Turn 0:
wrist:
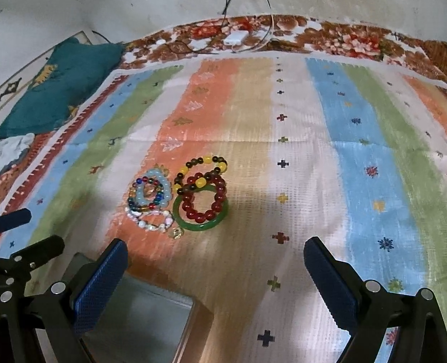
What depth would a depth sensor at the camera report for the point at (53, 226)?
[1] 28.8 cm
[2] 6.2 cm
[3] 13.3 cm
[1] 28.8 cm
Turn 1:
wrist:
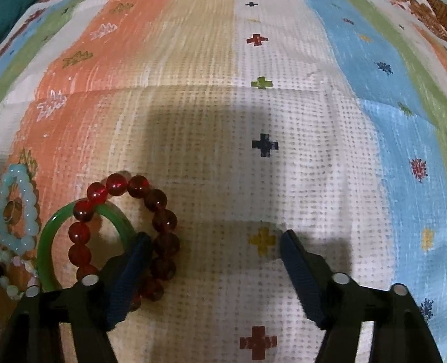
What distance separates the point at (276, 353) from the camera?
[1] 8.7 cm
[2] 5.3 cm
[1] 8.7 cm
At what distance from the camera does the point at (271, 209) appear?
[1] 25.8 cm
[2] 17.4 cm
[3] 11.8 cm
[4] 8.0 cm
[3] 11.8 cm
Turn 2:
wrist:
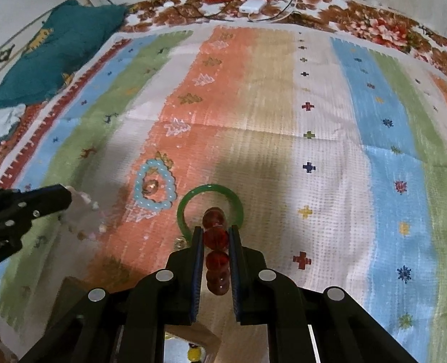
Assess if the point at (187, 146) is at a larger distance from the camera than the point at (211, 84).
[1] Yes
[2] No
[2] No
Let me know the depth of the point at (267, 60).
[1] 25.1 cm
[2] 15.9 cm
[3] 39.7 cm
[3] 39.7 cm
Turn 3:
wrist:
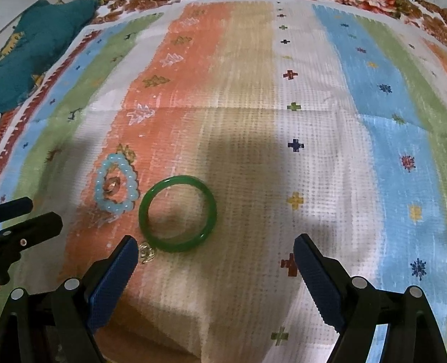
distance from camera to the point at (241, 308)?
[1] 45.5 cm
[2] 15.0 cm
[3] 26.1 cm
[2] 15.0 cm
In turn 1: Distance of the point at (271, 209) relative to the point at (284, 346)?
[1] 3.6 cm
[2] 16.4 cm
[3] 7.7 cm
[3] 7.7 cm
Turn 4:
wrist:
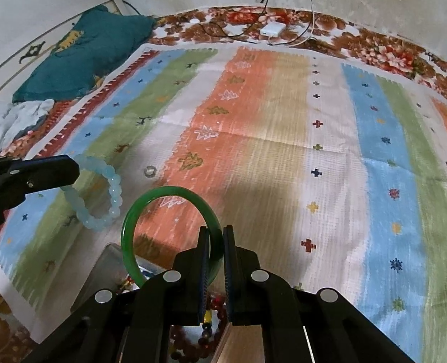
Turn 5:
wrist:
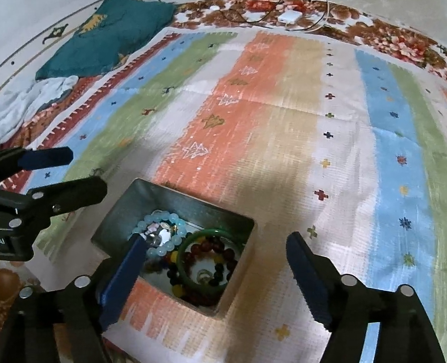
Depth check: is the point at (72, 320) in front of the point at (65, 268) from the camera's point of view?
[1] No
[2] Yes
[2] Yes
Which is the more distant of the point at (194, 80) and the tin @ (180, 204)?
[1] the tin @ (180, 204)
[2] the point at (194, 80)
[2] the point at (194, 80)
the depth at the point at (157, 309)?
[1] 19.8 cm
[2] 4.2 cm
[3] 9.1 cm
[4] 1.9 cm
[1] 19.8 cm
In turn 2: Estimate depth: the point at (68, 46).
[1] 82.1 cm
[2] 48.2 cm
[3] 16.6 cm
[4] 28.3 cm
[2] 48.2 cm
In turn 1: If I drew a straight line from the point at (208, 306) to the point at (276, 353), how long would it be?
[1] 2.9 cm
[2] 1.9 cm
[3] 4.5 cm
[3] 4.5 cm
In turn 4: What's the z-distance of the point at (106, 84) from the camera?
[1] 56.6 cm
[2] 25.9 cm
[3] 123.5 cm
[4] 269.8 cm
[1] 56.6 cm
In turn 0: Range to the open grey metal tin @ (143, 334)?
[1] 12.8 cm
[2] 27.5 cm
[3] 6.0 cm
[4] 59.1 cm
[1] 12.8 cm
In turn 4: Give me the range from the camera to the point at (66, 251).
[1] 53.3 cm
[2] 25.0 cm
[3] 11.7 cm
[2] 25.0 cm
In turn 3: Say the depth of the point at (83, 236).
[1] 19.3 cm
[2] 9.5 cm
[1] 19.3 cm
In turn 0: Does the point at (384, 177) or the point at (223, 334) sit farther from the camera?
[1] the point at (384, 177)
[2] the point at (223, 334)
[1] the point at (384, 177)
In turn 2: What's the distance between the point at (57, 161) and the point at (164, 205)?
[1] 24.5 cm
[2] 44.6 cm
[1] 24.5 cm
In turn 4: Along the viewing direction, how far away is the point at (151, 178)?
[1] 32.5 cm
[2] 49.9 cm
[1] 32.5 cm
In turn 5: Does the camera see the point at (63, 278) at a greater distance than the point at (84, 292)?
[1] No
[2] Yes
[2] Yes
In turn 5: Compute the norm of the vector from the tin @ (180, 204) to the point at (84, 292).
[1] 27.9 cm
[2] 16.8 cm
[2] 16.8 cm
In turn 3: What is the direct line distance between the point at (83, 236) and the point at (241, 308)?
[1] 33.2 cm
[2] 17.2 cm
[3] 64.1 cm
[2] 17.2 cm
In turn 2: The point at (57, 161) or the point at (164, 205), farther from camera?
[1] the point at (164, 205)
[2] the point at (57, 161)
[2] the point at (57, 161)
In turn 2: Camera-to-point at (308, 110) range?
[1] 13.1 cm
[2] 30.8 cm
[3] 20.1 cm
[2] 30.8 cm
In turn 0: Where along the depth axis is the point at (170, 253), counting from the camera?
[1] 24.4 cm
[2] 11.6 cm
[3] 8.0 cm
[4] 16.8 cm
[1] 24.4 cm
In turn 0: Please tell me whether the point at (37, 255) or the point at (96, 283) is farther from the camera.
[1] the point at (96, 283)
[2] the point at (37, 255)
[2] the point at (37, 255)
